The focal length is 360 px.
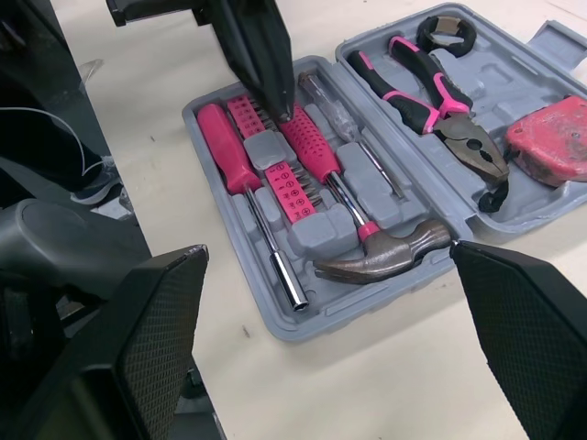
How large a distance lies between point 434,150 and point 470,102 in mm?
49

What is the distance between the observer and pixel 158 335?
6.9 centimetres

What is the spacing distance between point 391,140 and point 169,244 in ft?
0.515

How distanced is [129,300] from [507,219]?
0.667 ft

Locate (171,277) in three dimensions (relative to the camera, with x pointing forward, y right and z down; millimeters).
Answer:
(77, -26, 11)

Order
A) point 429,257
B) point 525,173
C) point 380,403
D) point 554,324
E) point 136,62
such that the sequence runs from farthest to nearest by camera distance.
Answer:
point 136,62 → point 525,173 → point 429,257 → point 380,403 → point 554,324

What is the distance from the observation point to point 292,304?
189mm

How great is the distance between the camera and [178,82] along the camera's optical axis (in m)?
0.320

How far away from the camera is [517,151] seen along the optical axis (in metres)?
0.224

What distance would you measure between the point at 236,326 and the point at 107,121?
8.54 inches

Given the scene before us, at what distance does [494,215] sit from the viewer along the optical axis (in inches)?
8.18

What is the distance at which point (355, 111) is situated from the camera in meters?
0.257

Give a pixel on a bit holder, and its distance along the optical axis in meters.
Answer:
(292, 188), 0.227 meters

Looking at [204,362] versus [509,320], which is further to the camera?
[204,362]

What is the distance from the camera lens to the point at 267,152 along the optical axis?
0.244 m

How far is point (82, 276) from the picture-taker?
34.6 centimetres

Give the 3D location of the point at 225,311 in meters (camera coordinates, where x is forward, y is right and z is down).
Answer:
(0.203, -0.039, 0.049)

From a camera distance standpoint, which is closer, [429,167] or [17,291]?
[429,167]
